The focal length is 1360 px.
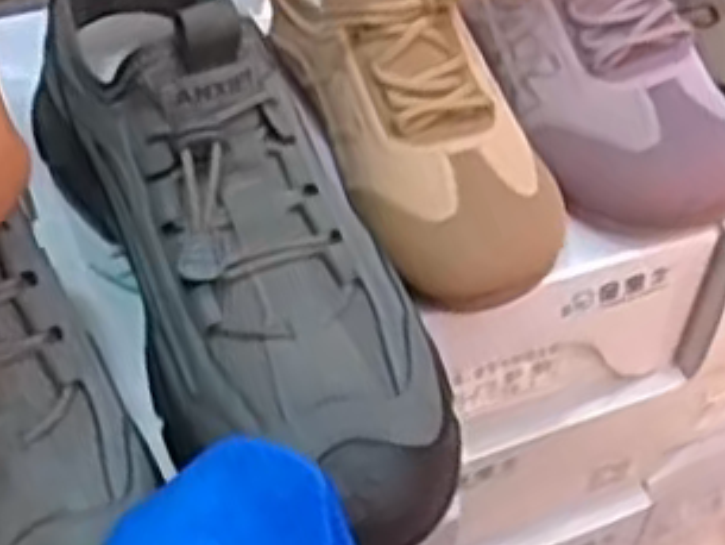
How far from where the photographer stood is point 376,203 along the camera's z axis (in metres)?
0.538

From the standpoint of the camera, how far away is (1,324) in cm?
43.4

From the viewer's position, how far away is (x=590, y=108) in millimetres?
566

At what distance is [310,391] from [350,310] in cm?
3.6

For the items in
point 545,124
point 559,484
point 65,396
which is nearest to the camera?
point 65,396

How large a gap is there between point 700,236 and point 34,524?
0.315 metres

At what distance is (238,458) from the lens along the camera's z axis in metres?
0.416

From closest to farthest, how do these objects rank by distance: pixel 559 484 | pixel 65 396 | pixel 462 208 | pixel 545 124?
pixel 65 396 → pixel 462 208 → pixel 545 124 → pixel 559 484

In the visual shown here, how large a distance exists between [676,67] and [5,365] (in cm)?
30.3

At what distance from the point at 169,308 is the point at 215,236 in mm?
33

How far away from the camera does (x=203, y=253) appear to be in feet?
1.495

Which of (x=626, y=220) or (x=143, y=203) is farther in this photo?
(x=626, y=220)

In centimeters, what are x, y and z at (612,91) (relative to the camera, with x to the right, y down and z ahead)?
(10.4, -7.5, 56.3)

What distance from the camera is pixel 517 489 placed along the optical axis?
0.684 metres

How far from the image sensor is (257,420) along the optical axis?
1.474 ft

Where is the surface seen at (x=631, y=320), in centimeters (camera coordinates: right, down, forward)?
(12.2, 2.2, 61.5)

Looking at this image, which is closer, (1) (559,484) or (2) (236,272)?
(2) (236,272)

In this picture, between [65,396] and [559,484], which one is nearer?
[65,396]

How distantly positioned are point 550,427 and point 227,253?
0.766 feet

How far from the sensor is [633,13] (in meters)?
0.572

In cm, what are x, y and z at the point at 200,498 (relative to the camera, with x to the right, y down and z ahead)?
(-4.8, 6.7, 40.6)

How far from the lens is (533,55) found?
23.06 inches

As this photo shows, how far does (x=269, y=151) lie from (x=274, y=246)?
36 mm
